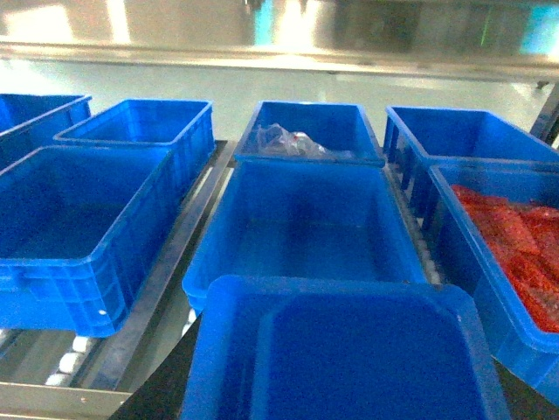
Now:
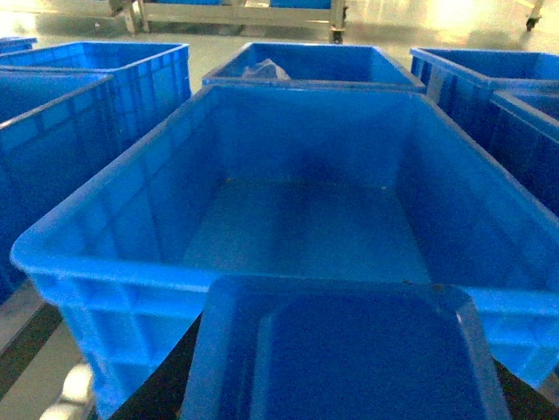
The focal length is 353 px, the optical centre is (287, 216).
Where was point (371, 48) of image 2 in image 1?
[355, 107]
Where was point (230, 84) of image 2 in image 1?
[254, 160]
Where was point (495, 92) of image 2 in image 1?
[431, 166]
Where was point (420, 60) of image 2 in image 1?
[392, 122]
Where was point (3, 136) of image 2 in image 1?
[130, 210]
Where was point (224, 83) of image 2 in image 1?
[250, 159]
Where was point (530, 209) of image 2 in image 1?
[413, 263]
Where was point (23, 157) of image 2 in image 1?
[136, 220]
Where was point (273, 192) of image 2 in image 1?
[282, 231]
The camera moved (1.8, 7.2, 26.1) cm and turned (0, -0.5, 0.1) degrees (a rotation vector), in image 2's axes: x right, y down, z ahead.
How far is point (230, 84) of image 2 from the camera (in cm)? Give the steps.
Same point in image 1: (254, 160)
Lens distortion: small
With the camera's turn undone = (254, 160) rotated by (0, 0.5, -0.1) degrees = (257, 160)
Disparity in y = 160 - 84 = 76 px
Pixels from centre = 160 - 216 = -56 px
Depth = (focal length × move down - pixels from centre × move ahead) / disparity = (353 × 7.2 - (-56) × 26.1) / 76 = (2541.6 - (-1461.6)) / 76 = 4003.2 / 76 = 52.7 cm
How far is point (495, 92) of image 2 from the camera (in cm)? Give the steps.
Same point in image 1: (431, 166)
Lens distortion: small
With the camera's turn undone = (431, 166) rotated by (0, 0.5, -0.1) degrees = (435, 166)
Disparity in y = 166 - 92 = 74 px
Pixels from centre = 166 - 216 = -50 px
Depth = (focal length × move down - pixels from centre × move ahead) / disparity = (353 × 7.2 - (-50) × 26.1) / 74 = (2541.6 - (-1305)) / 74 = 3846.6 / 74 = 52.0 cm
